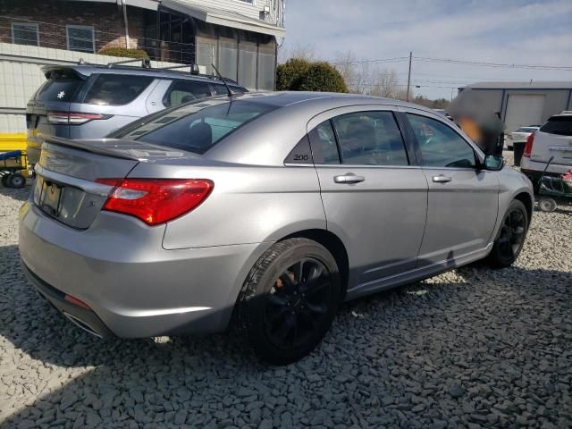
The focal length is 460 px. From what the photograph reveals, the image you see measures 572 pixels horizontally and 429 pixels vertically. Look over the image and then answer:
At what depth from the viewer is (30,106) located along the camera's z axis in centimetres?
632

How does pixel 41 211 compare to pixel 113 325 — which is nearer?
pixel 113 325

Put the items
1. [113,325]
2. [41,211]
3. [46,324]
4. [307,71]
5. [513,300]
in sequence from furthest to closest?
[307,71], [513,300], [46,324], [41,211], [113,325]

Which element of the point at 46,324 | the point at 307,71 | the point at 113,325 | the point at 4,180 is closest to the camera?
the point at 113,325

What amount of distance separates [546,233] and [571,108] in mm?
37987

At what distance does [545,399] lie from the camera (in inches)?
103

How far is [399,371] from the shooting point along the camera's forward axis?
2.84 meters

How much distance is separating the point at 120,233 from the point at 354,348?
1.72 meters

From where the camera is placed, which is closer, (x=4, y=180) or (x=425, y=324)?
(x=425, y=324)

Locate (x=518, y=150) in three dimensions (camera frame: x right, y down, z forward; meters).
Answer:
(7.15, -1.96, 14.20)

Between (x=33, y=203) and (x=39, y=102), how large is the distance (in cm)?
398

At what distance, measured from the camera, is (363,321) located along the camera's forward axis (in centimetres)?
346

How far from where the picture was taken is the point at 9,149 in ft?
25.3

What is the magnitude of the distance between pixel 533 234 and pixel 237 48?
531 inches

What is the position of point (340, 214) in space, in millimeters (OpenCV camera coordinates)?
(333, -3, 2846)

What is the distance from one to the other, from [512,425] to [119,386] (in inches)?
83.0

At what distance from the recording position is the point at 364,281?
318cm

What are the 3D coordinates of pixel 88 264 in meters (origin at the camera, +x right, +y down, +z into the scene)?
(-0.95, 0.24, 2.24)

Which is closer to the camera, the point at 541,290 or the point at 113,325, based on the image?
the point at 113,325

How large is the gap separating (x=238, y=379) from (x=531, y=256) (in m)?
4.03

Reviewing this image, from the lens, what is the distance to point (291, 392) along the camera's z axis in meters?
2.57

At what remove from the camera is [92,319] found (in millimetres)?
2305

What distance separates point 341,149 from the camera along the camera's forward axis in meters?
3.02
